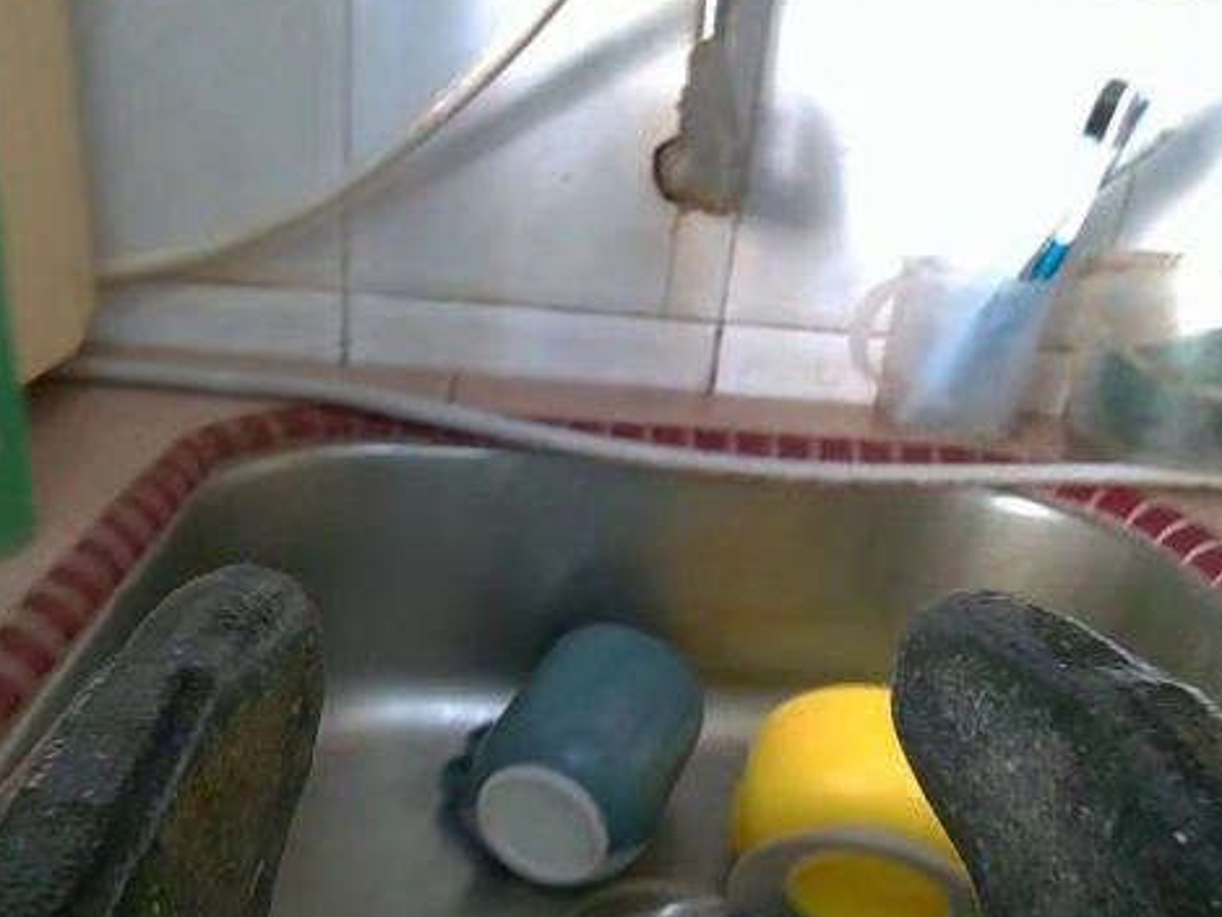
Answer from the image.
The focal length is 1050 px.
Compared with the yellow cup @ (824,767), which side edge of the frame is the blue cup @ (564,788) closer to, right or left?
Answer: left
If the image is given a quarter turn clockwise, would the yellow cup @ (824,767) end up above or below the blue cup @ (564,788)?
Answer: below
